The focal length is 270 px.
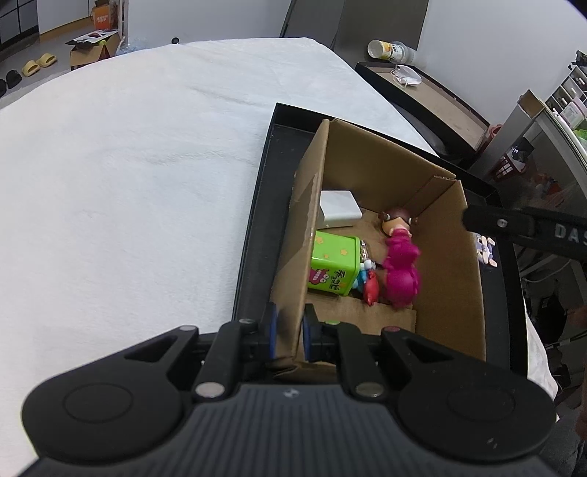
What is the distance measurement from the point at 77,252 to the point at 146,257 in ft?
0.248

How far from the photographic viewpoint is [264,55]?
441mm

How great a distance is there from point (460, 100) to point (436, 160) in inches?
23.82

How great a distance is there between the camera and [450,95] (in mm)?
704

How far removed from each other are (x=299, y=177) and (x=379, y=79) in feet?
1.525

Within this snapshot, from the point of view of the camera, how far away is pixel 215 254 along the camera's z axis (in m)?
0.239

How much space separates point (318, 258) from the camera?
20.2 cm

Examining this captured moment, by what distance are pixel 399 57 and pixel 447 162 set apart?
0.538 meters

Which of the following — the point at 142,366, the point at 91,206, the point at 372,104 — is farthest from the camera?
the point at 372,104

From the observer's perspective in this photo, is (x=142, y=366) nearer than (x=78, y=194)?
Yes

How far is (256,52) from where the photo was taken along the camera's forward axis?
44.2 centimetres

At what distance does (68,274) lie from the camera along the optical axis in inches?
7.39

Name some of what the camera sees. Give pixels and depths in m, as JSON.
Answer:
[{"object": "green box", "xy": [334, 264], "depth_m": 0.205}, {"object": "white table", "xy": [128, 183], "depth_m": 0.247}, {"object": "cardboard box", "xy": [367, 176], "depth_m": 0.260}]

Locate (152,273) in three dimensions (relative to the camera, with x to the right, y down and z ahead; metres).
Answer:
(-0.119, 0.025, 0.214)

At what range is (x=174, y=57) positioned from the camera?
1.234 ft

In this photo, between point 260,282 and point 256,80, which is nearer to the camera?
point 260,282

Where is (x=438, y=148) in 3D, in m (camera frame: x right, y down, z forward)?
(0.312, -0.202, 0.490)

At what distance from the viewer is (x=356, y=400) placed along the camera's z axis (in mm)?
57
